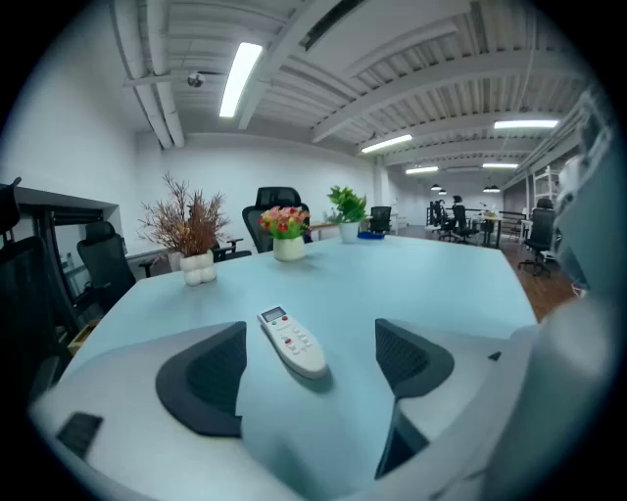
Estimate, in the real 3D scene, the distance from the spot at pixel (234, 208) to the flower pot near (287, 232). A rough figure will do.
=> Best guess: 277 cm.
At what distance from the camera does the green plant appear? A rough figure will do.
=> Somewhere near 80 cm.
